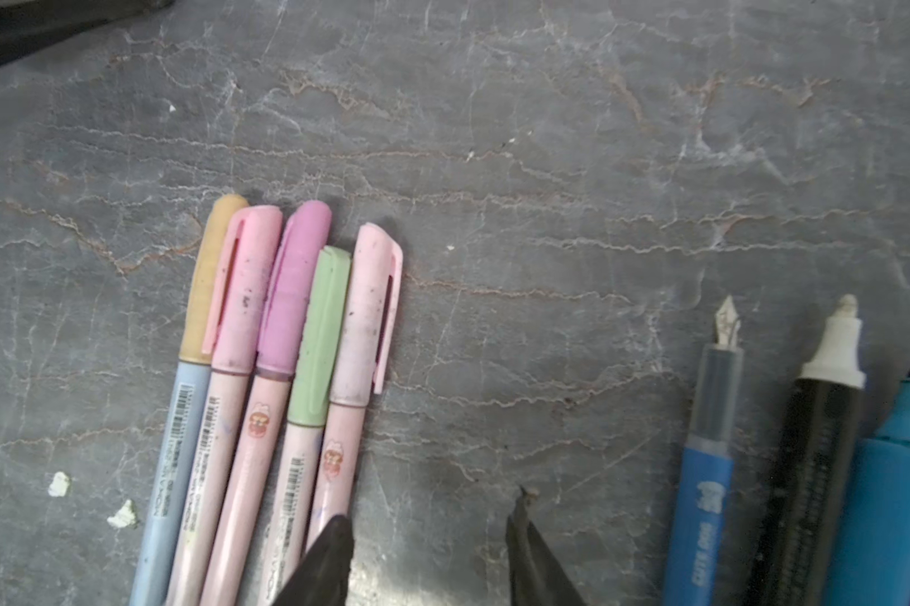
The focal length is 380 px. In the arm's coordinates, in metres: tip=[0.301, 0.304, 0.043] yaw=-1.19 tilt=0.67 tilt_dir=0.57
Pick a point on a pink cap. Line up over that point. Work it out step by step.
Pink cap: at (308, 224)
Spot straight below the gripper: (436, 506)
Gap right in the picture ≈ -0.044 m
Gap up in the picture ≈ 0.089 m
Picture right, in the arm's axes = (cos(yaw), sin(yaw)) = (cos(-1.19), sin(-1.19)) = (0.372, -0.928)
Picture up, in the arm's axes = (-sin(yaw), cos(yaw)) = (0.928, 0.372)
Move = gap right × picture right + gap up × picture up = -0.044 × (0.372, -0.928) + 0.089 × (0.928, 0.372) = (0.066, 0.074) m
New position = tip + move = (0.301, 0.304) + (0.066, 0.074) = (0.367, 0.378) m
Length of the move = √(0.066² + 0.074²) = 0.099 m
Lined up to begin with (within 0.02 m)? 0.099 ≥ 0.02, so no
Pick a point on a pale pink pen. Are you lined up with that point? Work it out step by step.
Pale pink pen: at (252, 235)
Spot straight below the gripper: (436, 506)
Gap right in the picture ≈ -0.065 m
Gap up in the picture ≈ 0.086 m
Picture right, in the arm's axes = (cos(yaw), sin(yaw)) = (cos(-1.19), sin(-1.19)) = (0.372, -0.928)
Picture up, in the arm's axes = (-sin(yaw), cos(yaw)) = (0.928, 0.372)
Move = gap right × picture right + gap up × picture up = -0.065 × (0.372, -0.928) + 0.086 × (0.928, 0.372) = (0.056, 0.092) m
New position = tip + move = (0.301, 0.304) + (0.056, 0.092) = (0.357, 0.396) m
Length of the move = √(0.056² + 0.092²) = 0.108 m
Lined up (within 0.02 m)? 0.108 ≥ 0.02, so no
